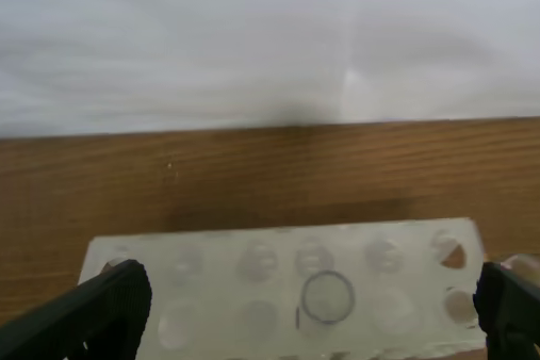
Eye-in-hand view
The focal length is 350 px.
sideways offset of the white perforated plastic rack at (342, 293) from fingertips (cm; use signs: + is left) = -1
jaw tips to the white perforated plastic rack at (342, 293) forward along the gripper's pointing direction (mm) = 33
